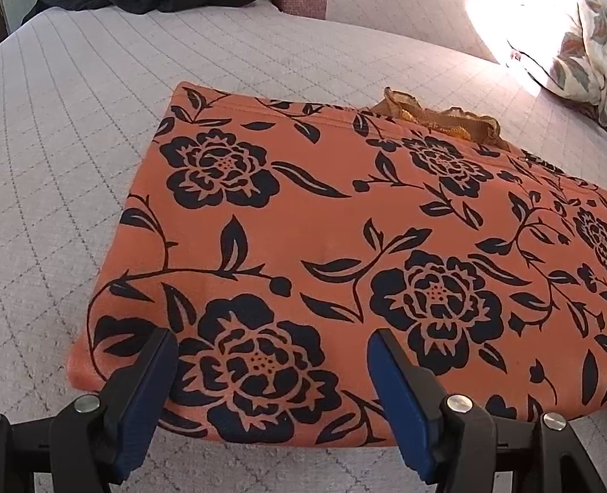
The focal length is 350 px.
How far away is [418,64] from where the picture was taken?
45.7 cm

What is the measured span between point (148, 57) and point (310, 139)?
272 mm

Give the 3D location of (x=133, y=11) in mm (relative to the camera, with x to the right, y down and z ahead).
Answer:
(-270, -390, 439)

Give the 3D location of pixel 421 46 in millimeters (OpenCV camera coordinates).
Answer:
(212, -344, 520)

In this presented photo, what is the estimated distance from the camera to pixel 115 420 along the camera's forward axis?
2.57 inches

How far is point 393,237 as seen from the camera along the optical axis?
0.208m

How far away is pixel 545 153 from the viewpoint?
37.6 cm

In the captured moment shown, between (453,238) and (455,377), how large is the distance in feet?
0.308

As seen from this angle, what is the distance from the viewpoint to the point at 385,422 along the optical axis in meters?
0.140

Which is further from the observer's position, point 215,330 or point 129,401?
point 215,330

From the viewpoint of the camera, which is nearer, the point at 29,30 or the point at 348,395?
the point at 348,395

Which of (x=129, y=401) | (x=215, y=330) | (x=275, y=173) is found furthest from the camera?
(x=275, y=173)

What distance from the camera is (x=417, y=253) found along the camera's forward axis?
0.203m

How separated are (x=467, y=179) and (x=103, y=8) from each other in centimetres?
64.4

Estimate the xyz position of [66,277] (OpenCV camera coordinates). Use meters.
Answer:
(-0.142, 0.020, 0.177)

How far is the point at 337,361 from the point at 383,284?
5.2 centimetres

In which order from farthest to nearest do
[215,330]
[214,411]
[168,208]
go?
[168,208] → [215,330] → [214,411]

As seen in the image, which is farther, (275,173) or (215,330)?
(275,173)

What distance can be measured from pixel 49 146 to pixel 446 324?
1.109 ft

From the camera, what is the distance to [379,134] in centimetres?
27.6

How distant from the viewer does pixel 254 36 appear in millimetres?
435

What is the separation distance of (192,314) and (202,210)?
0.063 m

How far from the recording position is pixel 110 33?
405 mm
